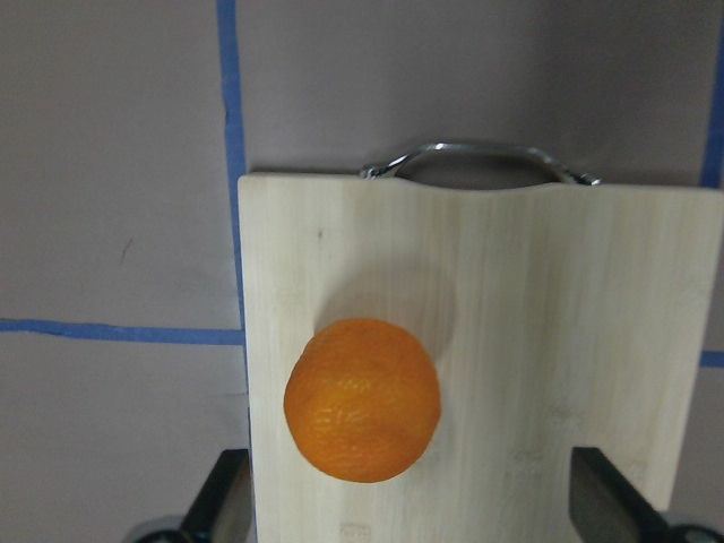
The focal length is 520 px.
Depth to the surface at (215, 523), please. Use cm.
=> Somewhere near 11.4 centimeters.
Which one is less deep in the scene, the orange seen at (362, 398) or the surface at (404, 275)?
=> It looks like the orange seen at (362, 398) is nearer.
Would the surface at (74, 378) be more than 20 centimeters from the camera in this shot? Return a boolean.
=> True
camera to the surface at (524, 26) distance pls
Use cm.
=> Looks like 24.9 centimeters.
